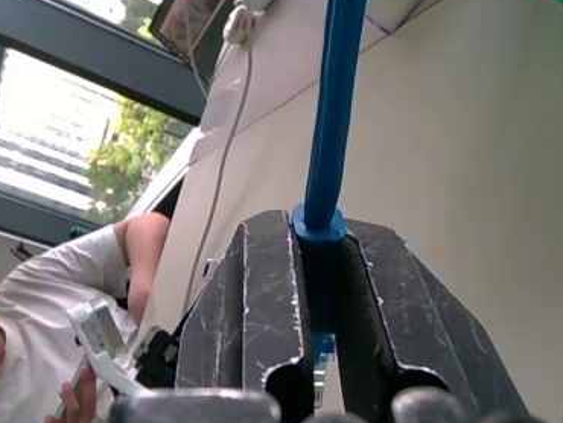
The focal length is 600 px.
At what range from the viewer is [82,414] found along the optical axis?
83.9 centimetres

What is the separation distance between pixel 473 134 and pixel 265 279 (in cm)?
22.7

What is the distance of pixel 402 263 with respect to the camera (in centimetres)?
7.9

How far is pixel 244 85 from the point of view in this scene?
66.4cm

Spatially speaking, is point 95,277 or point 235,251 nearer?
point 235,251

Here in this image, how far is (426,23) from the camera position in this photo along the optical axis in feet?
1.17

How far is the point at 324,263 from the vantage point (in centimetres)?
8.6

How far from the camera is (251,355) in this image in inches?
2.46

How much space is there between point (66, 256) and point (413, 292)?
3.510 feet

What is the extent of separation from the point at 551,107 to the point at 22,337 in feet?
3.14

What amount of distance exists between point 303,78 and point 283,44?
0.09 m

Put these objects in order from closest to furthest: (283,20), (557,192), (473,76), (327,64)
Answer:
(327,64) < (557,192) < (473,76) < (283,20)

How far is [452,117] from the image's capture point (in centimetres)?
29.6

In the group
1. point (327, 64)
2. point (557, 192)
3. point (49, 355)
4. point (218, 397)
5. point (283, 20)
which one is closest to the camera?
point (218, 397)

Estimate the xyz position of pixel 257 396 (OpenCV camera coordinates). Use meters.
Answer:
(-0.002, 0.016, 0.052)

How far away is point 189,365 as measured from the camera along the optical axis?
0.07 meters

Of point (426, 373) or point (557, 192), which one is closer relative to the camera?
point (426, 373)

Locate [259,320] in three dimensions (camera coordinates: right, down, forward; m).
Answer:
(-0.002, 0.012, 0.067)

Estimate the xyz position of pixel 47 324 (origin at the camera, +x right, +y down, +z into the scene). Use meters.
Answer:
(-0.395, 0.192, 1.001)

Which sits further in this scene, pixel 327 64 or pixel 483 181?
pixel 483 181

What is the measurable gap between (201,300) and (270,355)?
15 mm

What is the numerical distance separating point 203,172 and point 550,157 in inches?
19.84

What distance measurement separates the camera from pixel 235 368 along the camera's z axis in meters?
0.06
